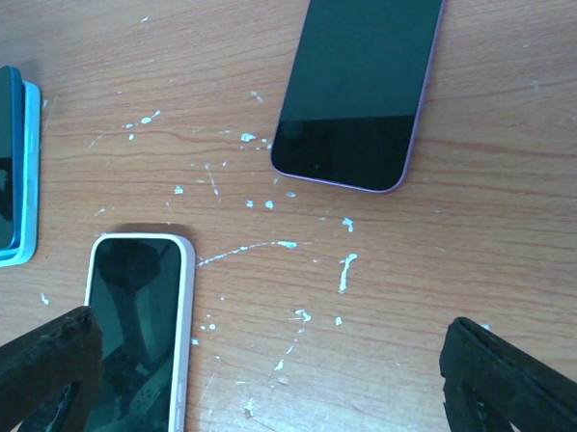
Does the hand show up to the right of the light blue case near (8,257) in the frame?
Yes.
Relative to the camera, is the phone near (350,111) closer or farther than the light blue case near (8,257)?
closer
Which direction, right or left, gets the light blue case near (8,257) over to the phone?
right
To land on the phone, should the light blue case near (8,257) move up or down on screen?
up
